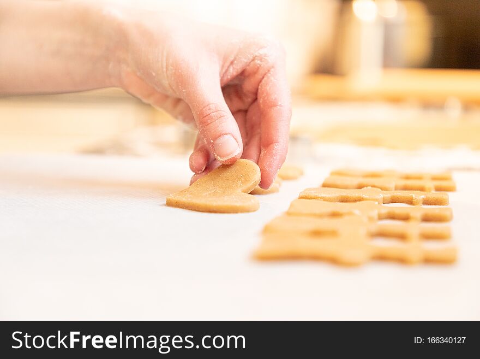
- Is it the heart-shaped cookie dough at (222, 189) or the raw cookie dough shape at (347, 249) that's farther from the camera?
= heart-shaped cookie dough
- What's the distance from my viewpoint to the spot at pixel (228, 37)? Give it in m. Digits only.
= 0.580
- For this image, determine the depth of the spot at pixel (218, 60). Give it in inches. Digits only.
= 22.6
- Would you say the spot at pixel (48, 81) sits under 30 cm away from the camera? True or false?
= False
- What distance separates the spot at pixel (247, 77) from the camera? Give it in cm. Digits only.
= 59.8
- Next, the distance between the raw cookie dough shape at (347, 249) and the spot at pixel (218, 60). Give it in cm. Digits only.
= 21.5
